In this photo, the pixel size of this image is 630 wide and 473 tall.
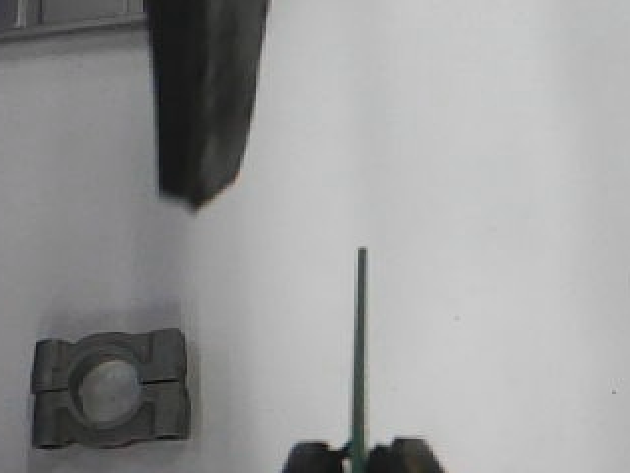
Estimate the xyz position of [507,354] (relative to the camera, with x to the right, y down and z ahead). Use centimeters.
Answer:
(6.7, 4.1, 33.5)

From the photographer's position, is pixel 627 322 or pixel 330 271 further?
pixel 330 271

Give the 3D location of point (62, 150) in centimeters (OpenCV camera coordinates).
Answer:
(-9.9, -3.4, 39.0)

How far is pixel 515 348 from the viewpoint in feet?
1.101

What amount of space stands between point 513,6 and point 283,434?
192 millimetres

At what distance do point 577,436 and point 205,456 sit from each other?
4.98 inches

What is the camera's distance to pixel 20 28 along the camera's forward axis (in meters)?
0.408

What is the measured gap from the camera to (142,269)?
1.200 feet

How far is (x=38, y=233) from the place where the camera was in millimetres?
377

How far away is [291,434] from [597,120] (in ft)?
0.536

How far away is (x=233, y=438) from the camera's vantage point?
336mm

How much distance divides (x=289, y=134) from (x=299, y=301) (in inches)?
2.72

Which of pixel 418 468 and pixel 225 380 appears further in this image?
pixel 225 380

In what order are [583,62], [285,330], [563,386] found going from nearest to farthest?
1. [563,386]
2. [285,330]
3. [583,62]

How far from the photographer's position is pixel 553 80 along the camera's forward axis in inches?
14.77

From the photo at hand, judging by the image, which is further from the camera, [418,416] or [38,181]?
[38,181]

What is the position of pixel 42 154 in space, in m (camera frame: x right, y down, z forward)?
(-0.107, -0.032, 0.391)

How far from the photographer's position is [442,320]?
1.125ft

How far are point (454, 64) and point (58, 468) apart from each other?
0.690 ft

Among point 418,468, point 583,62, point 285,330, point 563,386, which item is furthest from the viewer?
point 583,62

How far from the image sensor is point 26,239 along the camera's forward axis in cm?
37.6

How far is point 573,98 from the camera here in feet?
1.218

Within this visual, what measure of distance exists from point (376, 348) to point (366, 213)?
0.173ft
